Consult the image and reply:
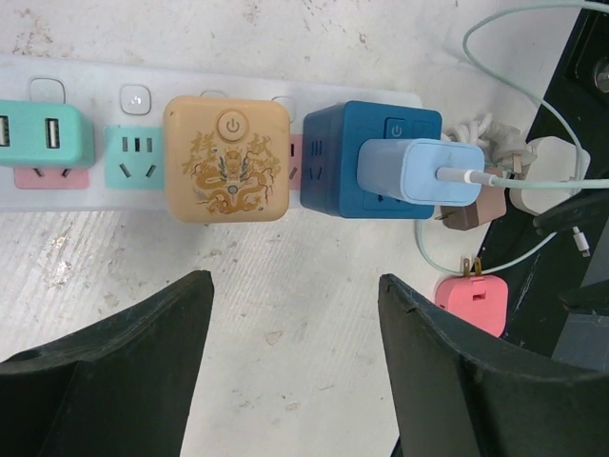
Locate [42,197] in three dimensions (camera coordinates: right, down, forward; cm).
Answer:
(-13.8, -1.6, 21.6)

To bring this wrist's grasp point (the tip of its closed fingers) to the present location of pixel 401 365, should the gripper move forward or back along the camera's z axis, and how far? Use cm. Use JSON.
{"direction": "back", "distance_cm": 3.8}

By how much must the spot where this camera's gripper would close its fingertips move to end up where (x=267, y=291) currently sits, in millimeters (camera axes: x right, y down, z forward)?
(-22, 26, 144)

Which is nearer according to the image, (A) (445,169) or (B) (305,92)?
(A) (445,169)

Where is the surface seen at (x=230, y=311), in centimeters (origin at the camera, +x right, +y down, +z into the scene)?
(-5.1, 5.8, 28.6)

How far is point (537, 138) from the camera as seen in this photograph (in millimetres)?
363

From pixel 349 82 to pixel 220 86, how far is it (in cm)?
9.7

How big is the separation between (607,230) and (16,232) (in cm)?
50.2

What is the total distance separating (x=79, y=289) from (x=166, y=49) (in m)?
0.157

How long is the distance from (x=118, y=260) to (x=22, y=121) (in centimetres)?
10.9

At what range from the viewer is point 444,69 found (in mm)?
323

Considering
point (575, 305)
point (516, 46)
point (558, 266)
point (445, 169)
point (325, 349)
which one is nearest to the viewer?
point (445, 169)

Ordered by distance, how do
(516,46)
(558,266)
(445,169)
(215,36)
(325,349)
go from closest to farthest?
1. (445,169)
2. (215,36)
3. (325,349)
4. (516,46)
5. (558,266)

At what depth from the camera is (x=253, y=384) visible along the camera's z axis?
298 mm

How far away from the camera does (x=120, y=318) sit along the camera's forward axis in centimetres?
9.7

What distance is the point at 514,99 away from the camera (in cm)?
35.0

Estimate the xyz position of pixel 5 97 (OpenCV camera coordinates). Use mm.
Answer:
(-163, -71, 223)

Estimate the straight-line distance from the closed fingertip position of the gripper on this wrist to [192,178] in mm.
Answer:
69

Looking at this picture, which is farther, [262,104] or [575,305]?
[575,305]

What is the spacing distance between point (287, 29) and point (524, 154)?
222 millimetres

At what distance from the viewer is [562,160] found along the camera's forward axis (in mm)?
346

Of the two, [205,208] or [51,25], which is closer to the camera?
[205,208]

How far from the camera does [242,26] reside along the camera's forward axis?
266mm

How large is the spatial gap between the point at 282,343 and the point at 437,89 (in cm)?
22.8

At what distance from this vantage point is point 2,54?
22.3cm

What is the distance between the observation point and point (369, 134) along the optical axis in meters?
0.206

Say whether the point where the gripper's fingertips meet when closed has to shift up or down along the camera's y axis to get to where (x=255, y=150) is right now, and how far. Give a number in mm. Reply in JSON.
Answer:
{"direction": "up", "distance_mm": 54}
